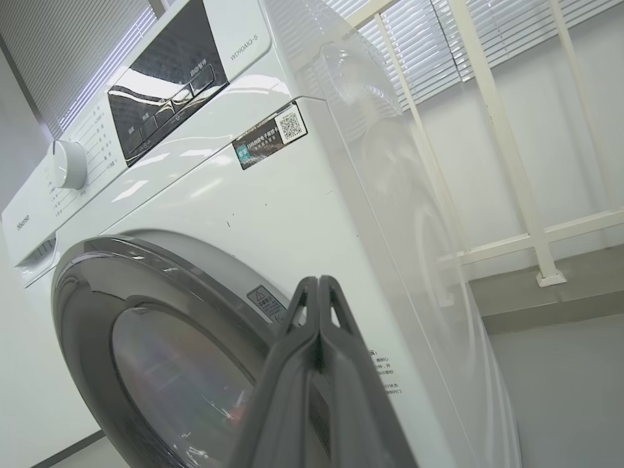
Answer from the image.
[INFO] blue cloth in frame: No.
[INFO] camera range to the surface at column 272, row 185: 0.25 meters.
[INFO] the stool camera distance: Not visible.
